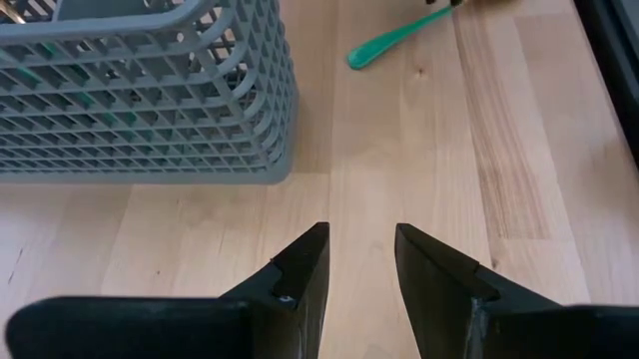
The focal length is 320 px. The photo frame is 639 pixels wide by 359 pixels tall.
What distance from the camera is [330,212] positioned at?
0.655 ft

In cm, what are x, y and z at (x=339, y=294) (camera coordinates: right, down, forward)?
(1.0, 6.2, 17.9)

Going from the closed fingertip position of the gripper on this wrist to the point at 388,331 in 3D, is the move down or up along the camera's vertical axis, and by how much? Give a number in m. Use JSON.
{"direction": "down", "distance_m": 0.059}

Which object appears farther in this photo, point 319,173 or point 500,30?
point 500,30

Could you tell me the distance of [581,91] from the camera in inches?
8.52

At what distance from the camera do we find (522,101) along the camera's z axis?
0.715 feet

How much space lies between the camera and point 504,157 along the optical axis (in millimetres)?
203

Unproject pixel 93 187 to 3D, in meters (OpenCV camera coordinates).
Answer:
(-0.161, 0.004, 0.225)

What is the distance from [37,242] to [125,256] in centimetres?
6.6

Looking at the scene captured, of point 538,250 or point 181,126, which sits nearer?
point 181,126

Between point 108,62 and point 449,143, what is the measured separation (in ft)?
0.61

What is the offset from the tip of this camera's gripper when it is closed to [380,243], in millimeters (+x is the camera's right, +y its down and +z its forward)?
(24, 16, 79)

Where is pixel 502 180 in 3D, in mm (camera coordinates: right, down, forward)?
(110, -1, 196)

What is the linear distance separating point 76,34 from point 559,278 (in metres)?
0.24

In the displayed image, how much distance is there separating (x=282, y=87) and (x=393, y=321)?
144mm

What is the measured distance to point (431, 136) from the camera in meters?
0.21

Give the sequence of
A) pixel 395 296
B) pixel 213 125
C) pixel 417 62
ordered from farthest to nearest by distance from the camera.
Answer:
1. pixel 417 62
2. pixel 395 296
3. pixel 213 125

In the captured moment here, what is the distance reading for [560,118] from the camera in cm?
21.0

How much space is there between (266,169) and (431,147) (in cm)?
10.8

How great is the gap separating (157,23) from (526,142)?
21.2 cm

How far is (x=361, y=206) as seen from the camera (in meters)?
0.20

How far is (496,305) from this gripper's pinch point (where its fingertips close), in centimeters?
5.7

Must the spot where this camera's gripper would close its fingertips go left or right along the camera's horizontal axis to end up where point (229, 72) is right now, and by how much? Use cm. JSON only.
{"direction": "left", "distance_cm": 4.8}

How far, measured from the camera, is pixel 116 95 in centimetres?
13.0

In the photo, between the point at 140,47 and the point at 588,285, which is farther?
the point at 588,285

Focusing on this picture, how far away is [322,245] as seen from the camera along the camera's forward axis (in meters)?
0.09

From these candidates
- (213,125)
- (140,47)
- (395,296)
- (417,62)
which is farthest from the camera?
(417,62)
